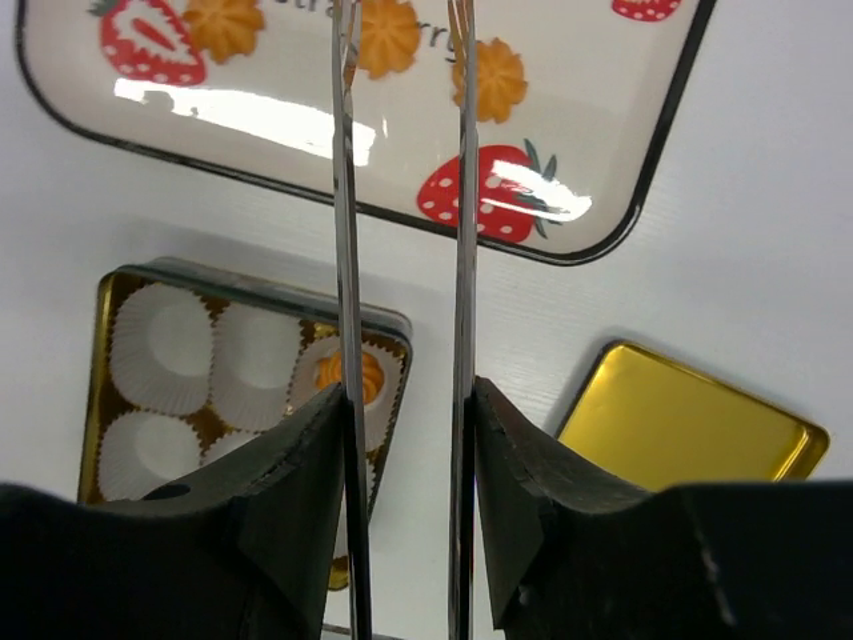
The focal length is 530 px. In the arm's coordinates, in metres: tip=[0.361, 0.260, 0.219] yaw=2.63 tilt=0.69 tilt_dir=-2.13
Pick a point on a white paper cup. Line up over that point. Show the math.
White paper cup: pixel (161, 346)
Where the gripper would land: (410, 299)
Offset right in the image ≈ -0.155 m
Offset up in the image ≈ -0.025 m
Image right, in the arm's axes = (cos(yaw), sin(yaw)) = (cos(2.63), sin(2.63)) = (-0.872, 0.490)
Image up, in the arm's axes = (-sin(yaw), cos(yaw)) = (-0.490, -0.872)
Move = offset right · image right + offset up · image up = -0.155 · (-0.872, 0.490) + (-0.025) · (-0.490, -0.872) = (0.147, -0.054) m
New position = tip + move = (0.361, 0.260) + (0.147, -0.054) = (0.508, 0.206) m
Length of the move = √(0.147² + (-0.054)²) = 0.157 m
Lined up before the move (within 0.02 m)? 0.157 ≥ 0.02, so no
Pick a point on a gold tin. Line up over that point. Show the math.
Gold tin: pixel (653, 420)
Where the gripper would land: (410, 299)
Offset right in the image ≈ 0.165 m
Offset up in the image ≈ -0.086 m
Image right, in the arm's axes = (cos(yaw), sin(yaw)) = (cos(2.63), sin(2.63)) = (-0.872, 0.490)
Image up, in the arm's axes = (-sin(yaw), cos(yaw)) = (-0.490, -0.872)
Move = offset right · image right + offset up · image up = 0.165 · (-0.872, 0.490) + (-0.086) · (-0.490, -0.872) = (-0.102, 0.156) m
New position = tip + move = (0.361, 0.260) + (-0.102, 0.156) = (0.259, 0.416) m
Length of the move = √((-0.102)² + 0.156²) = 0.186 m
Lined up before the move (within 0.02 m)? 0.186 ≥ 0.02, so no
